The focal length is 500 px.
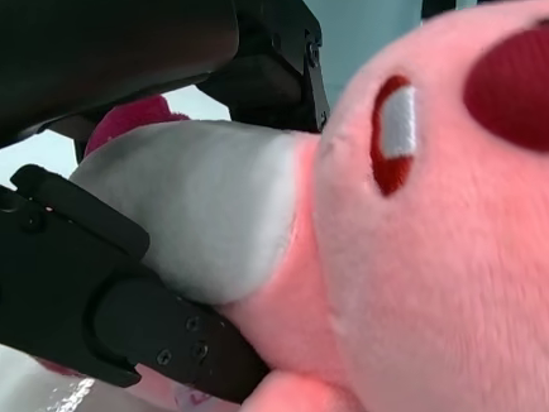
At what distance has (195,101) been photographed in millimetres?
313

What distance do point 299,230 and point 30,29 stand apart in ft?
0.17

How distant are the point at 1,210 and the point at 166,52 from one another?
35 millimetres

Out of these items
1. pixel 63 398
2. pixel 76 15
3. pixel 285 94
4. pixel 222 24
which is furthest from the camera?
pixel 63 398

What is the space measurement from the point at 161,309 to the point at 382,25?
207mm

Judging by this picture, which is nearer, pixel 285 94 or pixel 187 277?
pixel 187 277

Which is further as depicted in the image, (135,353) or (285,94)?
(285,94)

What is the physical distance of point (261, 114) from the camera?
0.14 metres

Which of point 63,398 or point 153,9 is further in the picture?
point 63,398

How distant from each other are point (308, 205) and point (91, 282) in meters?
0.04

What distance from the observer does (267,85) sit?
4.77 inches

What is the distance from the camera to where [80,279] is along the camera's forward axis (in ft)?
0.27

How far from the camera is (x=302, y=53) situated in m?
0.13

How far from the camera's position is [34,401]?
15.0 cm

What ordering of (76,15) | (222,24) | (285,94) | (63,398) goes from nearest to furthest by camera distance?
1. (76,15)
2. (222,24)
3. (285,94)
4. (63,398)

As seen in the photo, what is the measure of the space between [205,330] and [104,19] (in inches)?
2.18

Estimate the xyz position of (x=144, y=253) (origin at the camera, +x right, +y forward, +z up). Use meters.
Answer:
(-0.024, 0.092, -0.009)

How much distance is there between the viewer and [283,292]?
0.09m

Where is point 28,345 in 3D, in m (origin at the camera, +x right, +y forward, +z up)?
(-0.039, 0.078, -0.022)

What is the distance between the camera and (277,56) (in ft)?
0.38

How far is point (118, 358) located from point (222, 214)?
0.03 meters

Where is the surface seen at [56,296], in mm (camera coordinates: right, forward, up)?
(-35, 80, -15)

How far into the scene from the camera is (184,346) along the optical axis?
0.297ft
